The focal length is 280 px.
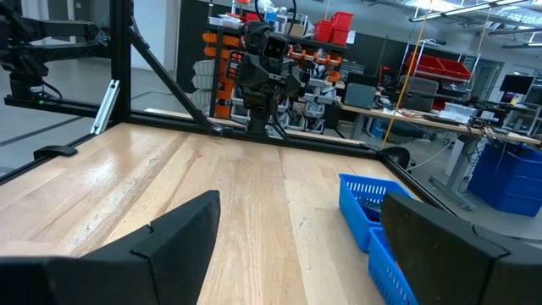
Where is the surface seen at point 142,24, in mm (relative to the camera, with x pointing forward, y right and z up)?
(4482, -2136, 2129)

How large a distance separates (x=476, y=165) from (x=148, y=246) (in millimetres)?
3643

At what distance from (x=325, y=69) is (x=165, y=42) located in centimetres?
342.9

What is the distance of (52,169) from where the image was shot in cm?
44.7

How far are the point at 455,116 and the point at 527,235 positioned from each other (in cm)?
119.1

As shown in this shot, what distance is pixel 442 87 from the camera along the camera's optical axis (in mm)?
3626

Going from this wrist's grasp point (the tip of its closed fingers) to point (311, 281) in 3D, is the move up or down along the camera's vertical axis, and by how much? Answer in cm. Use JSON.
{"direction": "down", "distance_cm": 13.0}

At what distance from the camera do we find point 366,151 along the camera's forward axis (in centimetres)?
81.1

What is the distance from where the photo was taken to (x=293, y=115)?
245.4cm

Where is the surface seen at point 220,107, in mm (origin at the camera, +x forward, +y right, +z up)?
(2642, -497, 452)

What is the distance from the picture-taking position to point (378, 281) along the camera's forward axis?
1.043ft

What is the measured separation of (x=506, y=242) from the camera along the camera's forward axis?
0.063 m

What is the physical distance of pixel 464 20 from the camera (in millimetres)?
4554

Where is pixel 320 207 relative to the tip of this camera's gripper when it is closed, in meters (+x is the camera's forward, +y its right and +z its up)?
(0.377, 0.075, -0.075)

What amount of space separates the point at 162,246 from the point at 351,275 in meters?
0.330

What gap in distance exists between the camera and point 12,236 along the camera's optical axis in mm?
305

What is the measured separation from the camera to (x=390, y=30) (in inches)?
187.74

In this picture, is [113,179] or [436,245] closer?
[436,245]

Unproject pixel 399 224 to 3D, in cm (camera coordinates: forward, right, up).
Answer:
(9.1, 4.2, -2.3)

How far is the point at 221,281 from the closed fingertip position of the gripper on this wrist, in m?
0.232

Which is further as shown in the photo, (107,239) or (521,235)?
(521,235)

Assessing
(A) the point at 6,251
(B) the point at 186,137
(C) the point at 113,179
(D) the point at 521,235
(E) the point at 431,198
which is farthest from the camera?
(D) the point at 521,235

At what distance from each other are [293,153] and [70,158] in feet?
1.574

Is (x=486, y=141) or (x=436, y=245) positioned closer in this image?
(x=436, y=245)

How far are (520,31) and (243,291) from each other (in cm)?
602.3

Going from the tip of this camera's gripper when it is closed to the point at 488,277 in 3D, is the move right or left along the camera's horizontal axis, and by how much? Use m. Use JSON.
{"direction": "right", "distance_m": 0.036}

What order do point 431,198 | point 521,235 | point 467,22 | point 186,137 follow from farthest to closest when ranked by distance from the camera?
point 467,22, point 521,235, point 186,137, point 431,198
